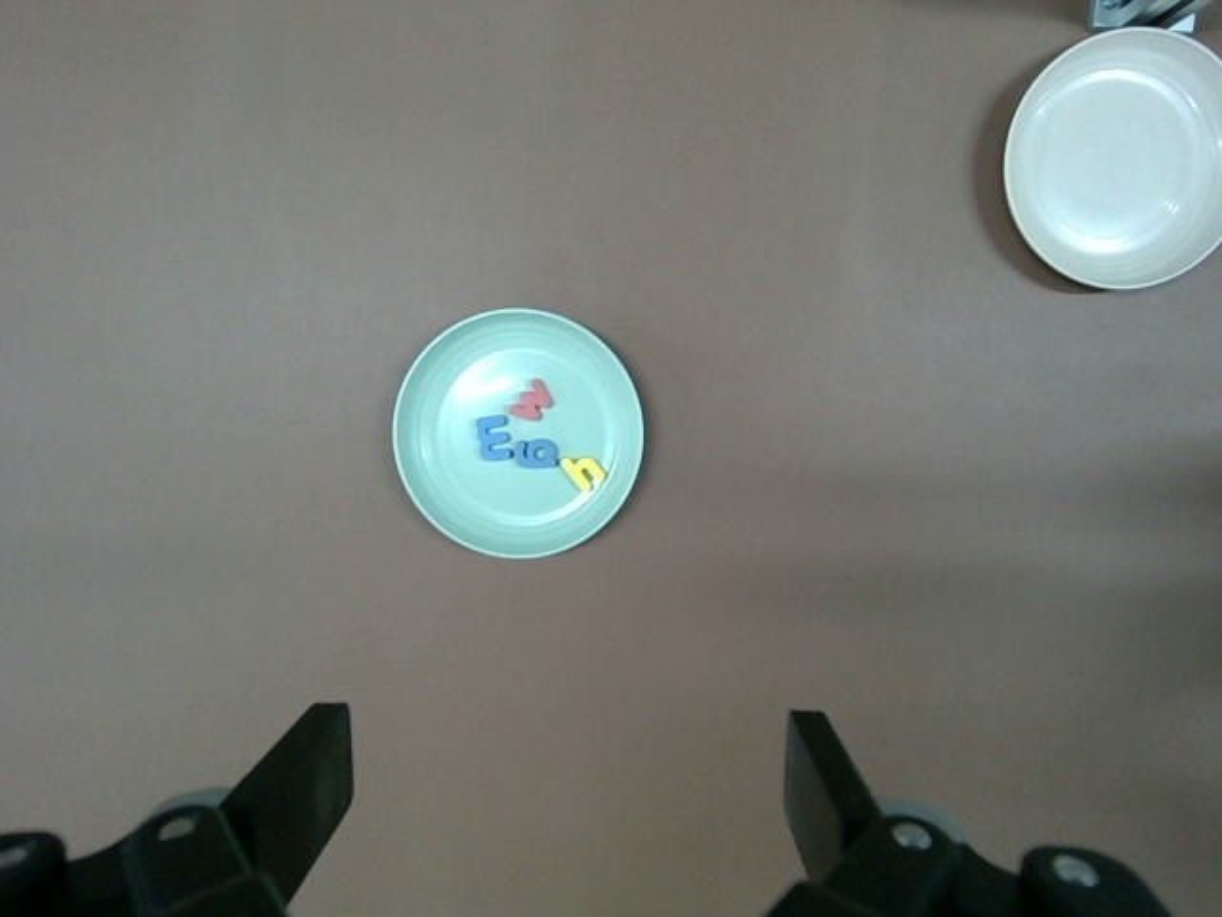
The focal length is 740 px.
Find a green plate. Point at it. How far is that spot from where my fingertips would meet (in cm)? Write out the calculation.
Where the fingertips would meet: at (570, 746), depth ≈ 16.4 cm
Green plate: at (520, 428), depth ≈ 61.0 cm
Forward = object depth - fingertip depth = 61.0 - 16.4 = 44.6 cm
Right of the fingertips ≈ -6.9 cm
Down from the fingertips ≈ -9.3 cm
Straight-line distance = √(forward² + right² + down²) = √(44.6² + (-6.9)² + (-9.3)²) = 46.1 cm
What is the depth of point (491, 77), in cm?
58.8
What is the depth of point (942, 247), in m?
0.607
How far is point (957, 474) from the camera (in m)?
0.626
